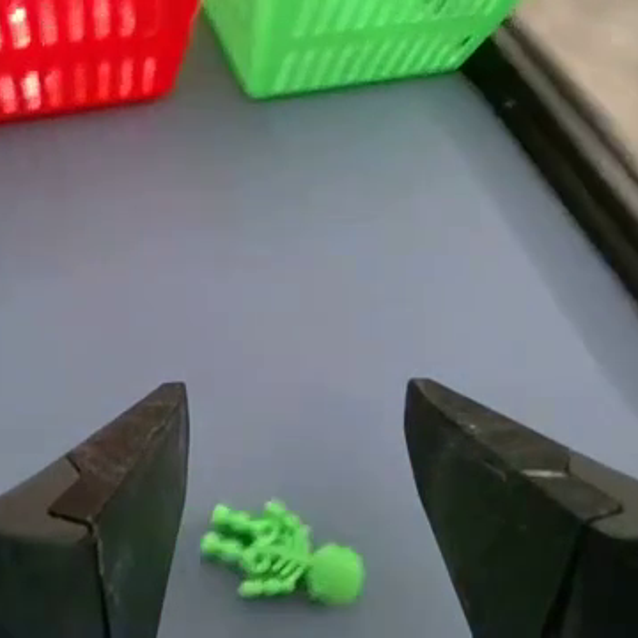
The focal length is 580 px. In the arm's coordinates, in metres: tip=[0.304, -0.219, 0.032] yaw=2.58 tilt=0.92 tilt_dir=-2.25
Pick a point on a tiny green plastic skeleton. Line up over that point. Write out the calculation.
Tiny green plastic skeleton: at (261, 543)
Going straight down, the gripper lands at: (259, 473)
Error right in the picture ≈ -0.001 m
Error up in the picture ≈ -0.019 m
Picture right, in the arm's axes = (cos(yaw), sin(yaw)) = (cos(2.58), sin(2.58)) = (-0.846, 0.533)
Picture up, in the arm's axes = (-sin(yaw), cos(yaw)) = (-0.533, -0.846)
Move = error right × picture right + error up × picture up = -0.001 × (-0.846, 0.533) + (-0.019) × (-0.533, -0.846) = (0.011, 0.016) m
Target = tip + move = (0.304, -0.219) + (0.011, 0.016) = (0.315, -0.203) m
Distance to move = √(0.011² + 0.016²) = 0.019 m
Lined up already (within 0.02 m)? 0.019 < 0.02, so yes
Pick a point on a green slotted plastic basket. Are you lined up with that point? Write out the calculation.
Green slotted plastic basket: at (307, 45)
Going straight down, the gripper lands at: (259, 473)
Error right in the picture ≈ 0.010 m
Error up in the picture ≈ 0.122 m
Picture right, in the arm's axes = (cos(yaw), sin(yaw)) = (cos(2.58), sin(2.58)) = (-0.846, 0.533)
Picture up, in the arm's axes = (-sin(yaw), cos(yaw)) = (-0.533, -0.846)
Move = error right × picture right + error up × picture up = 0.010 × (-0.846, 0.533) + 0.122 × (-0.533, -0.846) = (-0.073, -0.098) m
Target = tip + move = (0.304, -0.219) + (-0.073, -0.098) = (0.231, -0.317) m
Distance to move = √((-0.073)² + (-0.098)²) = 0.122 m
Lined up (within 0.02 m)? 0.122 ≥ 0.02, so no
